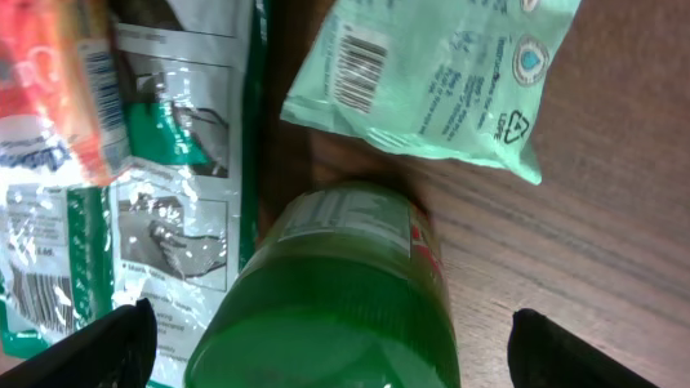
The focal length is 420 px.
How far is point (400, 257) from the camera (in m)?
0.111
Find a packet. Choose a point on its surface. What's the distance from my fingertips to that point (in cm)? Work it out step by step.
Where the fingertips would meet: pixel (320, 332), depth ≈ 9.5 cm
Packet: pixel (421, 77), depth ≈ 11.0 cm
Ahead = object depth - fingertip depth = 11.0 - 9.5 = 1.5 cm
Right of the fingertips ≈ 2.6 cm
Down from the fingertips ≈ -6.1 cm
Straight-line distance = √(ahead² + right² + down²) = √(1.5² + 2.6² + (-6.1)²) = 6.8 cm
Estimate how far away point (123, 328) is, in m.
0.086
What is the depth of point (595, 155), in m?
0.146
